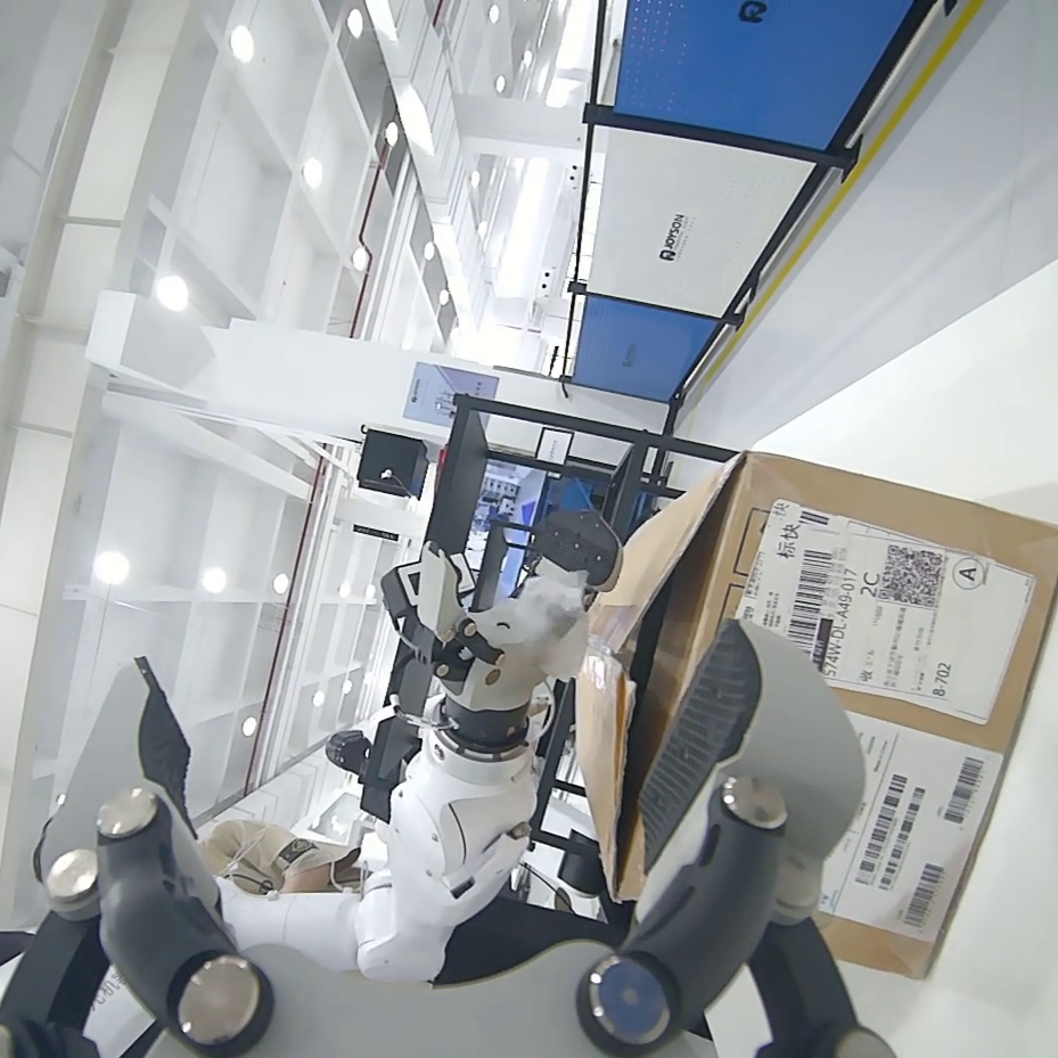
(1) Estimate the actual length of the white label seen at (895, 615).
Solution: About 127 millimeters
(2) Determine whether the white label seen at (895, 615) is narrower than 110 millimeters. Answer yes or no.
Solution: Yes
